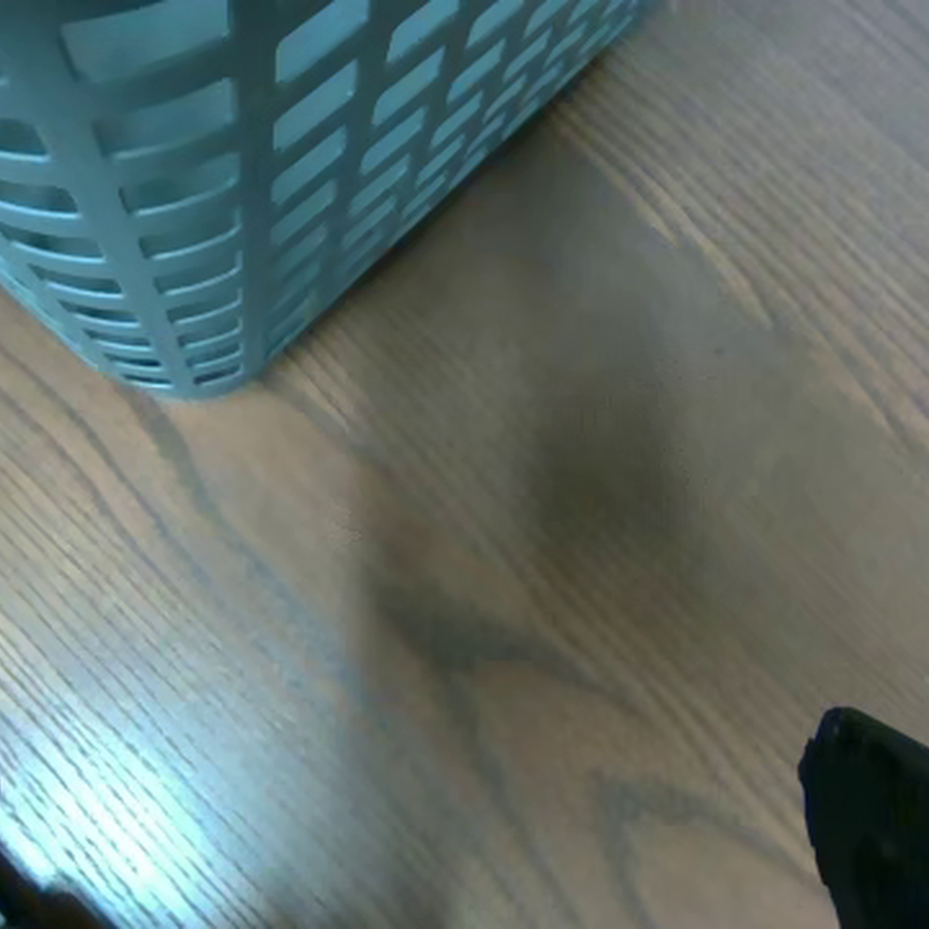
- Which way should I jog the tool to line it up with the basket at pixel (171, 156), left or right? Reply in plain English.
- Relative to my fingers, the basket at pixel (171, 156) is on my left.
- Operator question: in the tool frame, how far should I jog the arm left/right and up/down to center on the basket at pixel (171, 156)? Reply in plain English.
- To line the gripper up with the basket at pixel (171, 156) in its own frame, it should move 1.6 in left and 2.2 in up.
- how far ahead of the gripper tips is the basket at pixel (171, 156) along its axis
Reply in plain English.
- The fingertips would come level with the basket at pixel (171, 156) after a forward move of 3.8 in.
